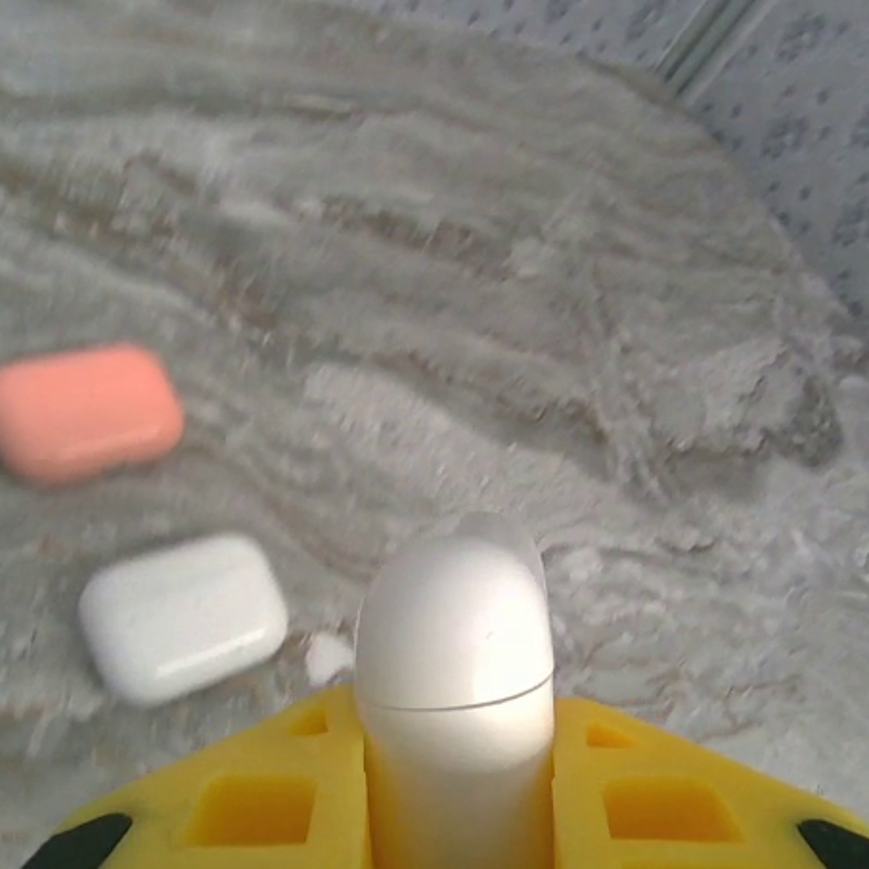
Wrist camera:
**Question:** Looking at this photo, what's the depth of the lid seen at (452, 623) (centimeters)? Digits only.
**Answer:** 7.4

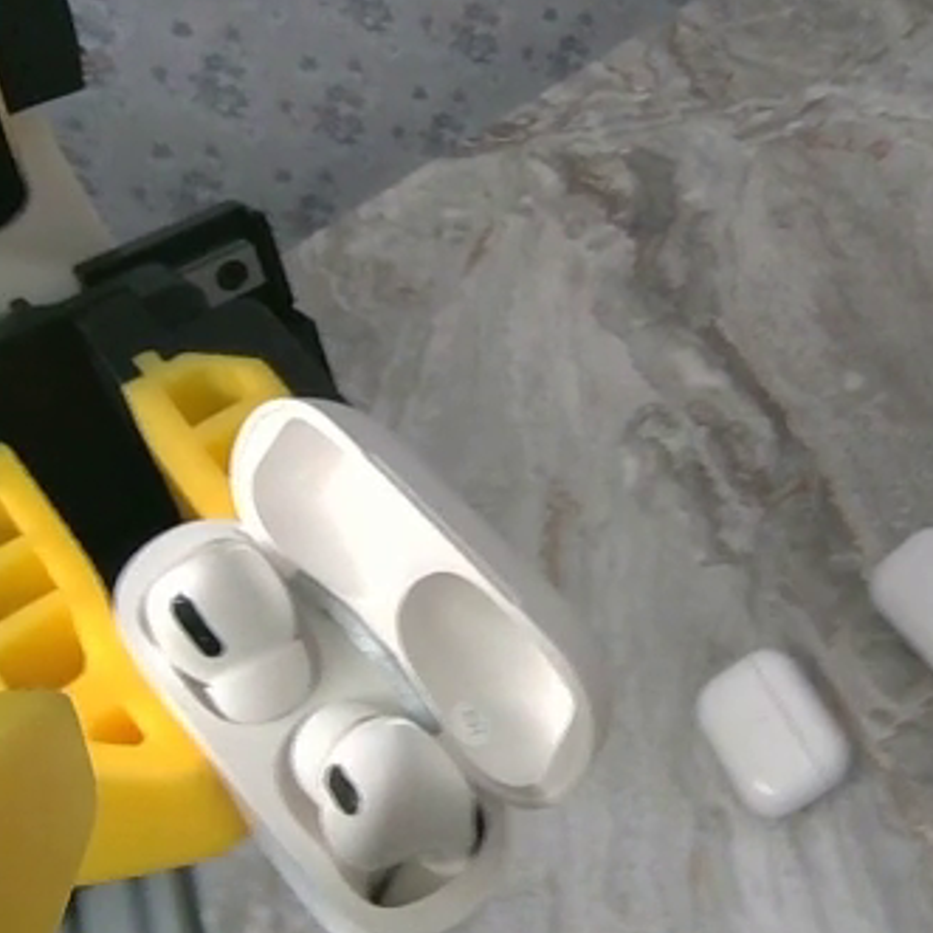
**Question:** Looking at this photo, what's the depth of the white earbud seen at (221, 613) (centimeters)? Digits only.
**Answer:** 12.3

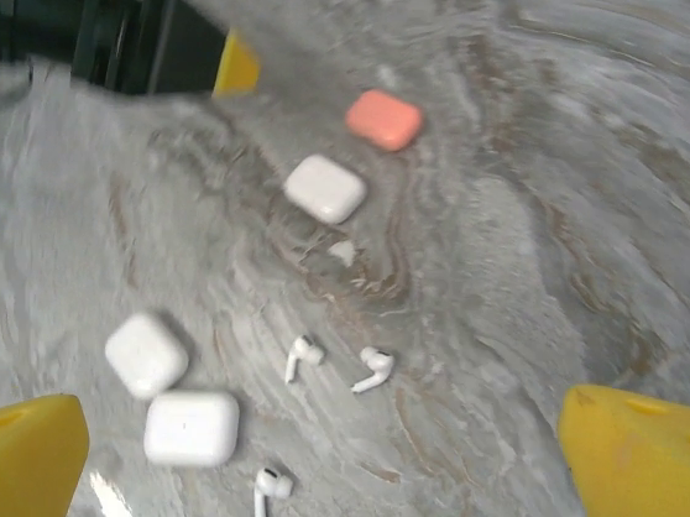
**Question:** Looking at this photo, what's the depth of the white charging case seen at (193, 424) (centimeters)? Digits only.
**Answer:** 29.5

